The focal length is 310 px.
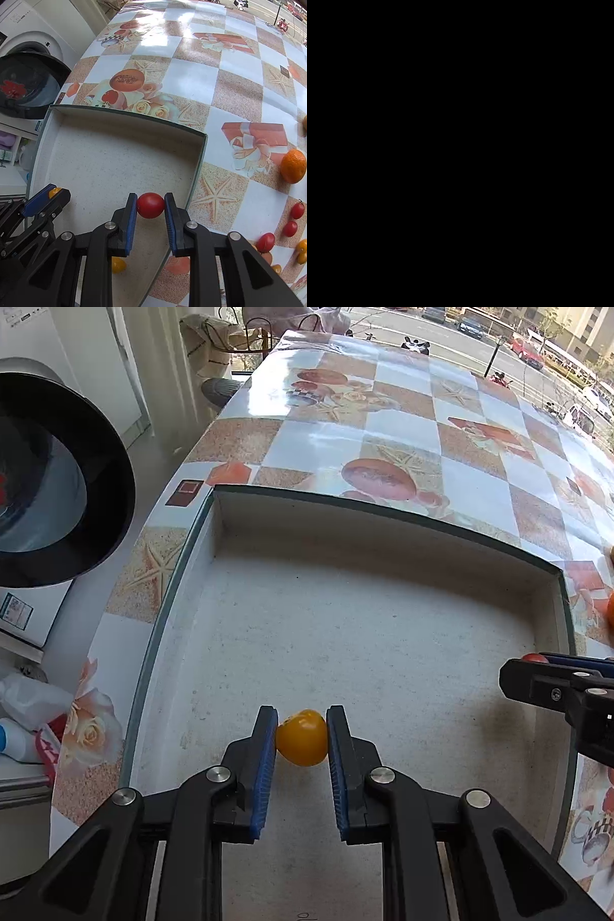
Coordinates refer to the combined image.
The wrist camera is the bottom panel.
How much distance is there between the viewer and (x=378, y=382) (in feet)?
0.886

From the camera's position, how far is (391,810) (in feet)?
0.200

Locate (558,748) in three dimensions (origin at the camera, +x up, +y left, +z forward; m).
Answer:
(-0.072, -0.142, 0.120)

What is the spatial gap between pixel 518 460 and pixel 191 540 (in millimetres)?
314

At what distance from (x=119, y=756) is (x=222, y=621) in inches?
3.64

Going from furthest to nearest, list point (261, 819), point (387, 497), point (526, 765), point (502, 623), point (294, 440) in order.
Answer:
point (294, 440) → point (387, 497) → point (502, 623) → point (526, 765) → point (261, 819)

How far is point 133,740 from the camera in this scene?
0.104m

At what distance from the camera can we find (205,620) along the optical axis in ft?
0.516

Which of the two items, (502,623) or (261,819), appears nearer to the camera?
(261,819)

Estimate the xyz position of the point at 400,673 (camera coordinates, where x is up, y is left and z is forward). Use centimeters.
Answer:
(-2.9, -4.7, 15.0)

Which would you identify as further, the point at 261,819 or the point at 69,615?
the point at 69,615

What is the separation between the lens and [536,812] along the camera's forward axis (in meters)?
0.116

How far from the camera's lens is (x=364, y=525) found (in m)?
0.161

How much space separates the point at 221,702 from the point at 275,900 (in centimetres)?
10.6

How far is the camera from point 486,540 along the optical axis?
15.0cm

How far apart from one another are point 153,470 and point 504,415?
3.585 ft

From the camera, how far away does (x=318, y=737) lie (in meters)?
0.107

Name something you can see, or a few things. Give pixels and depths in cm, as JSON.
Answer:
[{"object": "yellow tomato", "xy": [302, 736], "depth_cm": 10.6}]
